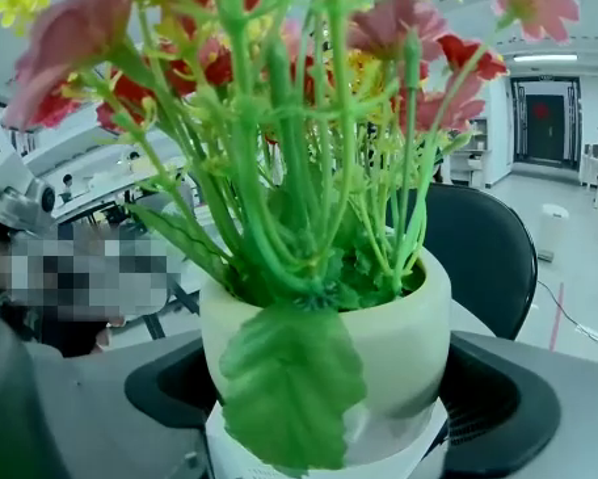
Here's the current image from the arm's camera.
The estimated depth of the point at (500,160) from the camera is 2.523 m.
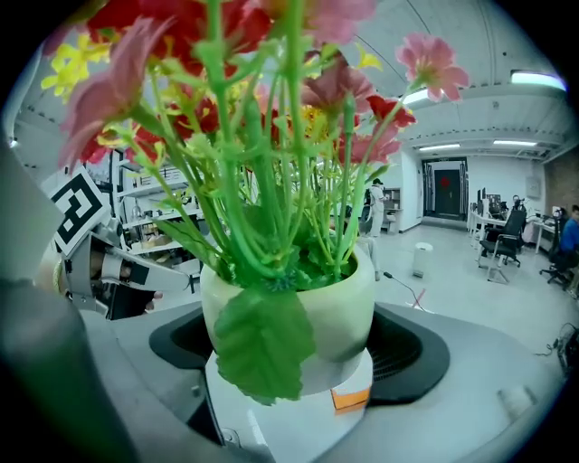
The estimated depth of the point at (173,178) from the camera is 1.410 m.
